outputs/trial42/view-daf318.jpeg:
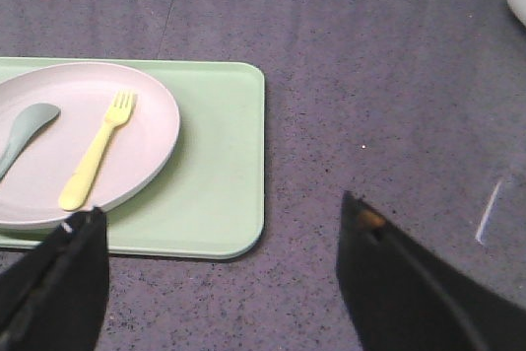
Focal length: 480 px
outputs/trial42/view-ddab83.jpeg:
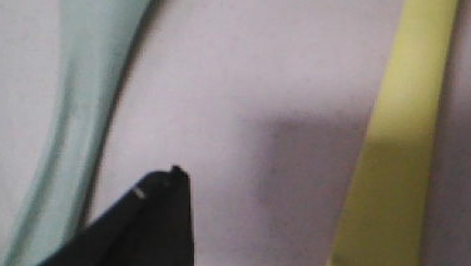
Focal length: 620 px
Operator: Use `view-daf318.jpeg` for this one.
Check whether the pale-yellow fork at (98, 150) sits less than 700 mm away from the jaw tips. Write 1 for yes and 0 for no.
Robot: 1
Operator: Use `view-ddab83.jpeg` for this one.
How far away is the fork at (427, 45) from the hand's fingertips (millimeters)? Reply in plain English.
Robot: approx 49 mm
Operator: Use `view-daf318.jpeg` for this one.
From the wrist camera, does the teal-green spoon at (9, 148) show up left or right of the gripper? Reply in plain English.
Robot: I'm going with left.
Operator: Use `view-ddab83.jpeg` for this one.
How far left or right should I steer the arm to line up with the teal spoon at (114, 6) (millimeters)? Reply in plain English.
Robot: It's 54 mm left.
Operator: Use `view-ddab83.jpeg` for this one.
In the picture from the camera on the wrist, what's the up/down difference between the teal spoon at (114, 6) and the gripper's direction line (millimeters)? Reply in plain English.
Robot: Shift 26 mm up to line up.
